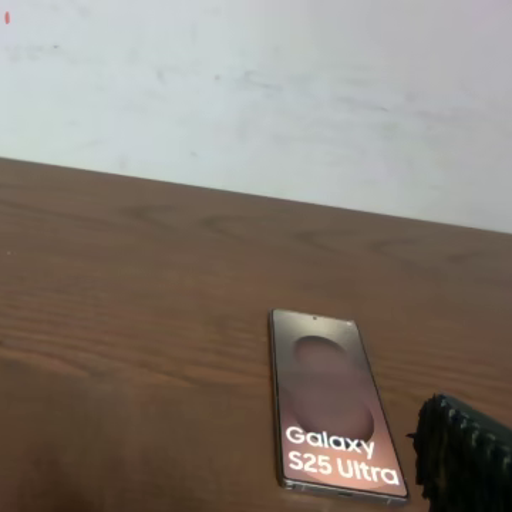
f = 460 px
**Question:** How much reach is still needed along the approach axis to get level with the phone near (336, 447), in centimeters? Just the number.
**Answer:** 14.2

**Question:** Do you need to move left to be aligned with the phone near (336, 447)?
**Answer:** No

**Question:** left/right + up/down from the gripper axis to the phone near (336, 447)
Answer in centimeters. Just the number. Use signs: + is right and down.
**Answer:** 8.7, 16.9

